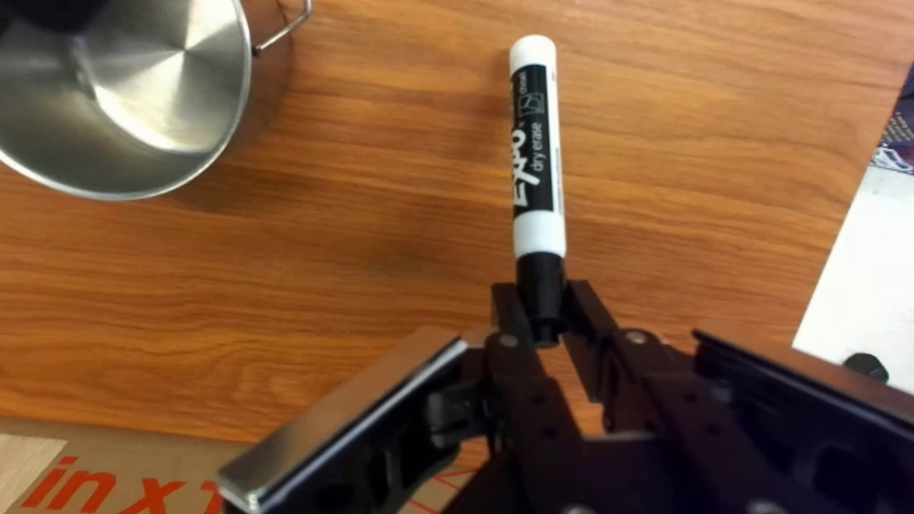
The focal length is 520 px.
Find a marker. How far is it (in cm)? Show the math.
Location: (538, 205)
Opposite edges: (513, 189), (561, 188)
Apparent size = √((561 - 513)² + (189 - 188)²) = 48 px
Actual size ≈ 1.6 cm
Depth = focal length · actual size / apparent size = 520 · 1.6 / 48 = 17.3 cm
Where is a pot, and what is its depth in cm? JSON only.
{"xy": [128, 93], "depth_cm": 22.5}
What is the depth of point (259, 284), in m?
0.261
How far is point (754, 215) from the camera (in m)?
0.256
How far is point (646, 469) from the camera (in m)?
0.090
